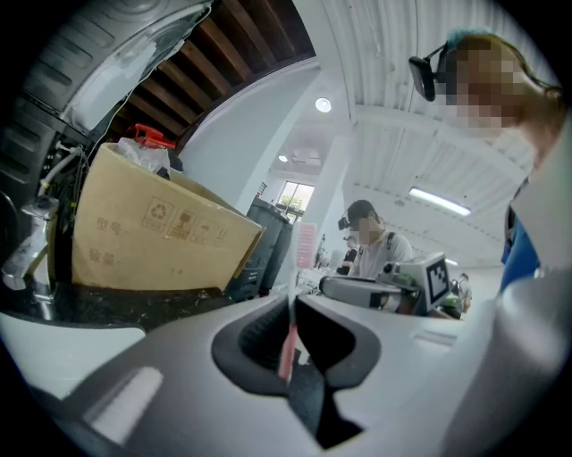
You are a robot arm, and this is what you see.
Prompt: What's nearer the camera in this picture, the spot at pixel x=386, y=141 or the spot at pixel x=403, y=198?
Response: The spot at pixel x=386, y=141.

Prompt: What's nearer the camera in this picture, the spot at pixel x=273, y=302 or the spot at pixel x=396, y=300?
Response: The spot at pixel x=273, y=302.

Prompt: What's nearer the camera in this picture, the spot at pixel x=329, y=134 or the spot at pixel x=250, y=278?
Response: The spot at pixel x=250, y=278.

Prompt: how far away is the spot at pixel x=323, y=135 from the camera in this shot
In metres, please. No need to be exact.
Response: 2.1 metres.

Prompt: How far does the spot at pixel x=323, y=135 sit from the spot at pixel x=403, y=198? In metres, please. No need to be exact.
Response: 2.2 metres.

